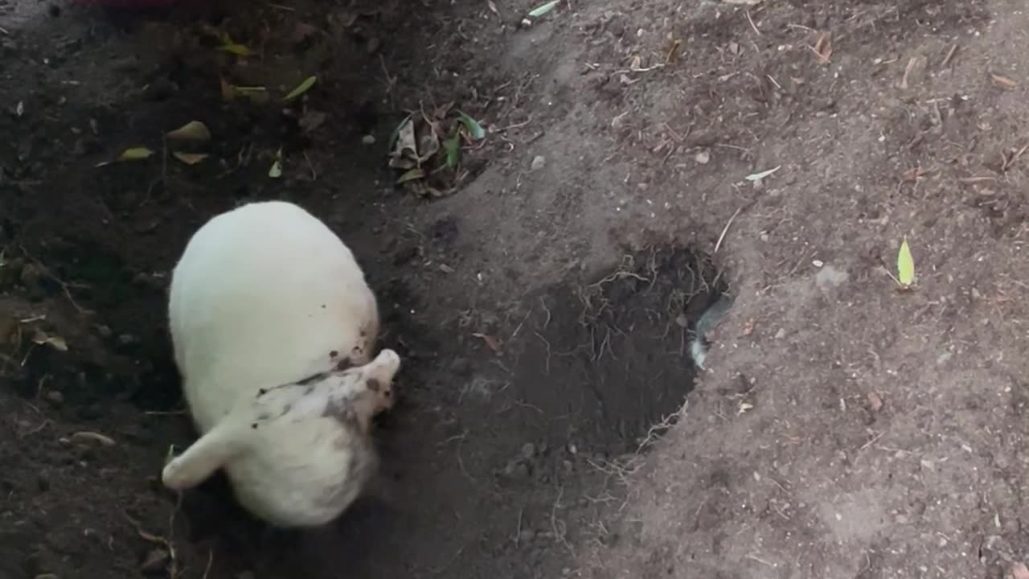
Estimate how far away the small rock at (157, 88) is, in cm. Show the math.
Opposite edges: (143, 97), (175, 84)
Real size: about 8.5 cm
Size in pixels = sqrt((175 - 143)^2 + (97 - 84)^2) = 35 px
Focal length: about 900 px
Distance from the camera = focal length * real size / size in pixels = 900 * 8.5 / 35 = 218.6 cm
